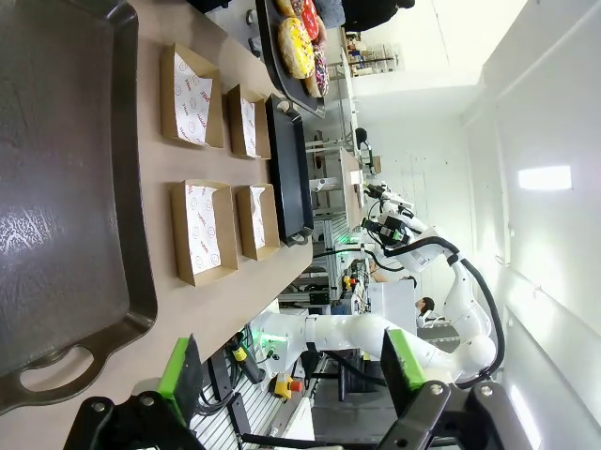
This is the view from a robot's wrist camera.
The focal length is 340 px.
Depth to point (409, 223), please. -> 3.3 ft.
I'm wondering how far point (506, 261) is from point (531, 154). -> 4.5 ft.
What's the distance to point (531, 154) from the camera position? -> 9.2 ft.
I'd like the distance from the camera to point (256, 139). -> 2.4 ft.
How much extra depth does point (554, 170) have over point (582, 189)? -> 1.4 ft.
Point (506, 261) is less than 30 ft from camera, true? Answer yes or no. -> Yes.
Could you estimate how far point (300, 252) is from the camera? -> 3.3 ft.
What is the true 3D distance from point (300, 252) to point (582, 189)? -> 8.1 ft.
